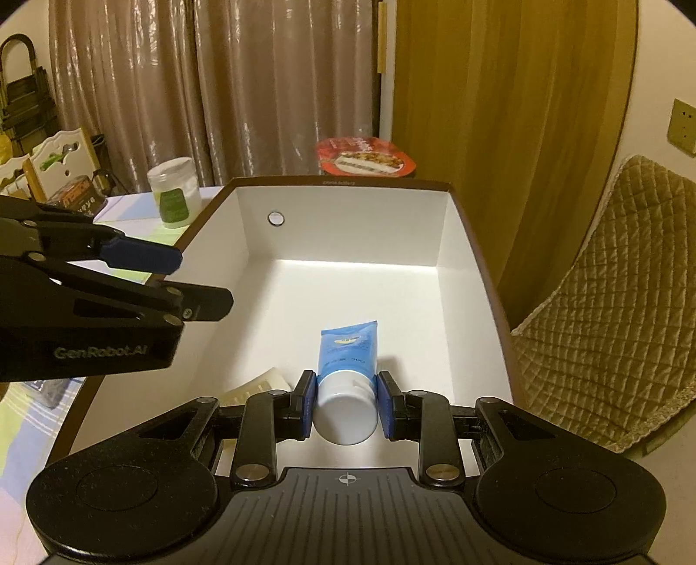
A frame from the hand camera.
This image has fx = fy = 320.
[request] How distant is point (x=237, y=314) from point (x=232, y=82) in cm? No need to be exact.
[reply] Close to 135 cm.
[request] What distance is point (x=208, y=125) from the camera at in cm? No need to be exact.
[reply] The camera is 126 cm from point (x=208, y=125).
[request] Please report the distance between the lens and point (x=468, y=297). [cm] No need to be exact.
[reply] I'd say 25 cm.
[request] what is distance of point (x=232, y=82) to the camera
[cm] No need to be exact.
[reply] 116 cm or so.
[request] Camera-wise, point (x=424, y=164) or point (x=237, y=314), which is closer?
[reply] Point (x=237, y=314) is closest.
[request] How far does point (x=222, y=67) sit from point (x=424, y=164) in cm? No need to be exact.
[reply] Around 118 cm.
